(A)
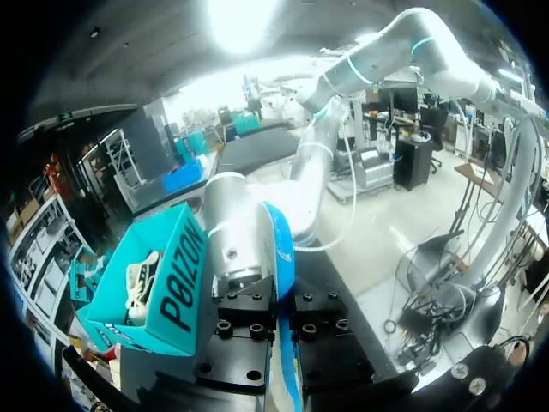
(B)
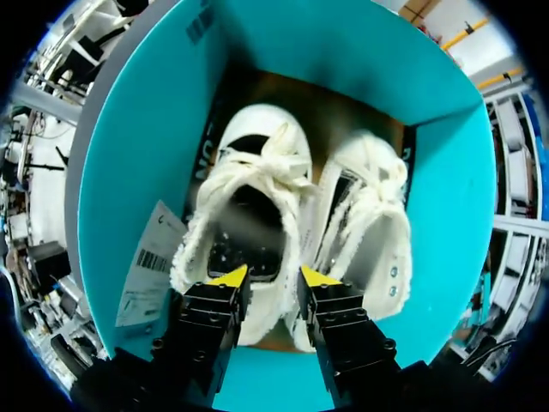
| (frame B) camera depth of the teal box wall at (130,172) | 8cm |
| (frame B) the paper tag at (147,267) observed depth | 11cm |
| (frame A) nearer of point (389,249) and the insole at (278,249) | the insole at (278,249) |
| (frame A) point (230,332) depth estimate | 6cm |
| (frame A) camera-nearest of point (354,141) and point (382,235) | point (382,235) |
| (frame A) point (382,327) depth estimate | 72cm |
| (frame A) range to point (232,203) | 31cm |
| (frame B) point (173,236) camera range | 15cm |
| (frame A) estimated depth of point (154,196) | 132cm |
